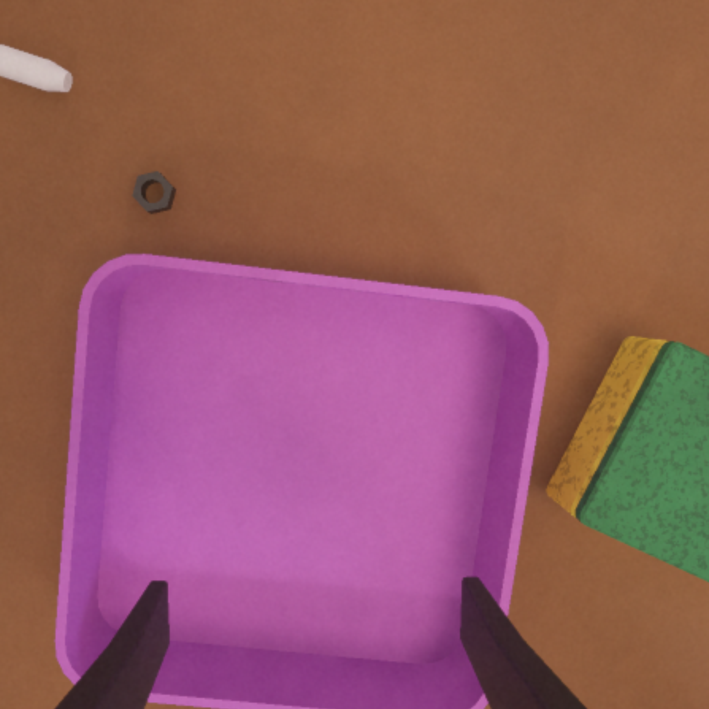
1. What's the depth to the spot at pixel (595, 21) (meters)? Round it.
0.22 meters
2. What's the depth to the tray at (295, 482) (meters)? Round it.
0.23 meters
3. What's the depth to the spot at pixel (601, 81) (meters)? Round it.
0.23 meters
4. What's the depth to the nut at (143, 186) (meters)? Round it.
0.21 meters
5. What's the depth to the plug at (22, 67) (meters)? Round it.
0.20 meters
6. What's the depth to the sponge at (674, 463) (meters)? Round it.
0.21 meters
